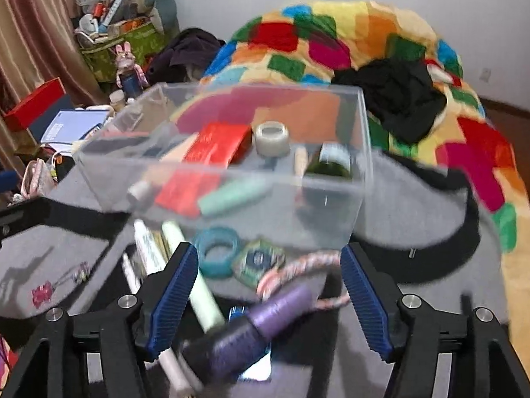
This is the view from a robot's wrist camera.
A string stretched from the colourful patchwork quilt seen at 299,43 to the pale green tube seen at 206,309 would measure 77 cm.
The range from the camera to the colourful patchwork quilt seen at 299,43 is 72 cm.
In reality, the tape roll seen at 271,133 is 4 cm wide.
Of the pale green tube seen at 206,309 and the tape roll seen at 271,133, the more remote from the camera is the tape roll.
